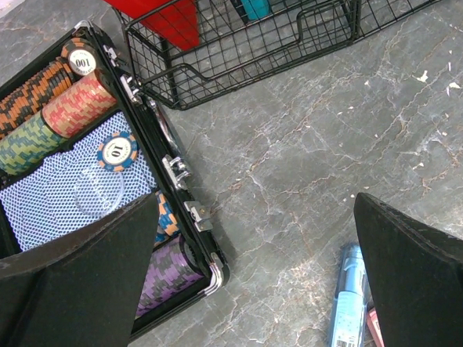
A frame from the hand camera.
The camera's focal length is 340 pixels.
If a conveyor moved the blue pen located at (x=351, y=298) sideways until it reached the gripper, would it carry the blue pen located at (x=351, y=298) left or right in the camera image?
left
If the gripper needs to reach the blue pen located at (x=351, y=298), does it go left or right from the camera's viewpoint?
right
